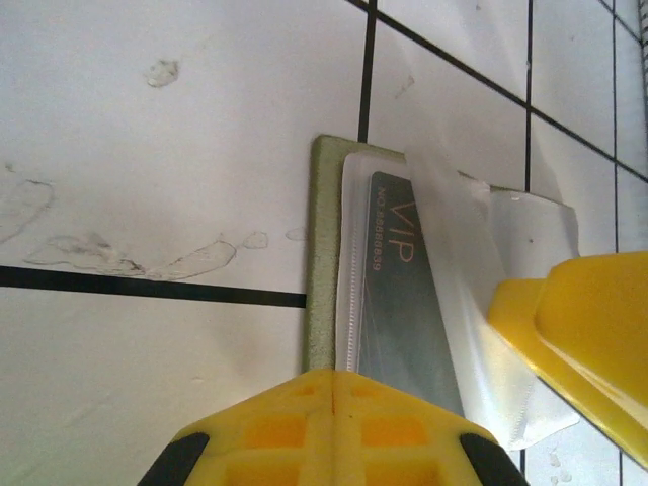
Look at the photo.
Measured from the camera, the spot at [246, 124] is 11 cm away.
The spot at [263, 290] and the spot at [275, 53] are 7 cm apart.
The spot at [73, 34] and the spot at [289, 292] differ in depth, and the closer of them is the spot at [73, 34].
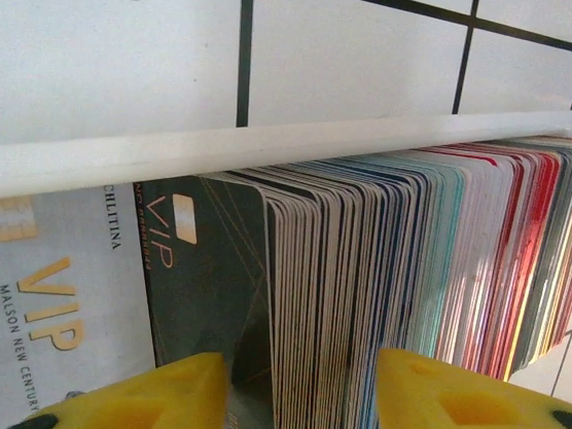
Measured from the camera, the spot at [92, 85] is 10 cm away.
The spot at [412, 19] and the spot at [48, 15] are 12 cm apart.
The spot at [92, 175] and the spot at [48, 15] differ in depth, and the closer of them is the spot at [92, 175].
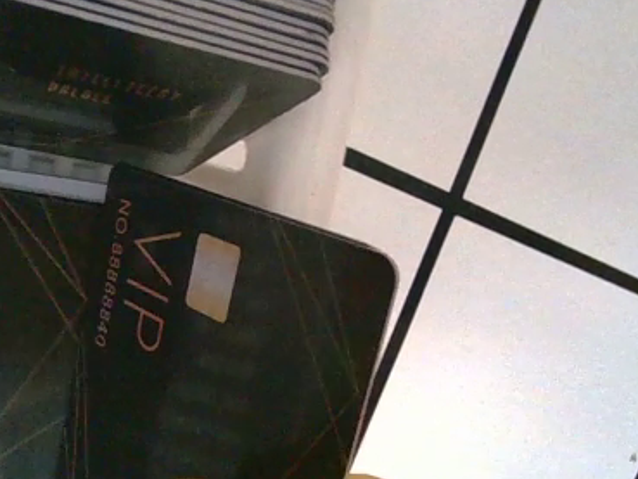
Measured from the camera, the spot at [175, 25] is 7 cm away.
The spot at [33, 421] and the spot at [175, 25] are 8 cm apart.
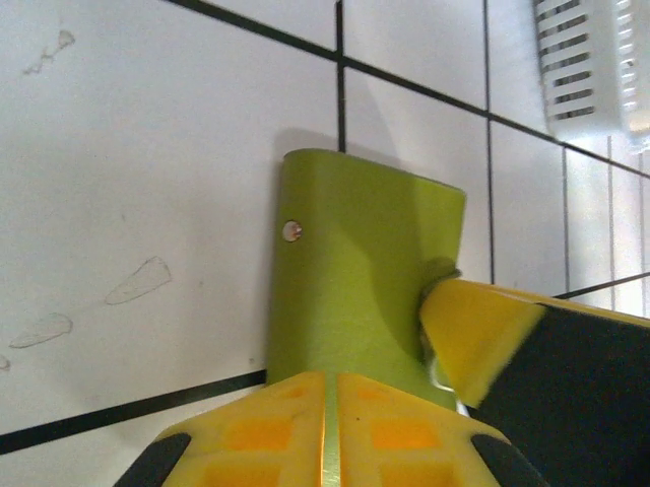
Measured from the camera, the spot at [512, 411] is 10 cm away.
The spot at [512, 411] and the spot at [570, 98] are 20 cm apart.
